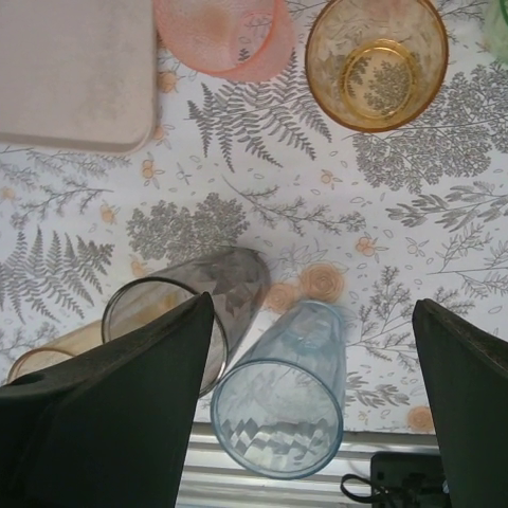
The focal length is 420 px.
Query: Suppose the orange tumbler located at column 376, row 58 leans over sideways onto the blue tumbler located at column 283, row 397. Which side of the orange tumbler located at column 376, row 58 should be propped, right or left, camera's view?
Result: Left
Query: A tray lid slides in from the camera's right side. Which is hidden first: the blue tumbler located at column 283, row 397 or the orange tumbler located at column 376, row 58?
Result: The orange tumbler
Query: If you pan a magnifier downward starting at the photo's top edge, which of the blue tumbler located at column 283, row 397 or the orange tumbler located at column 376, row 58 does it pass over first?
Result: The orange tumbler
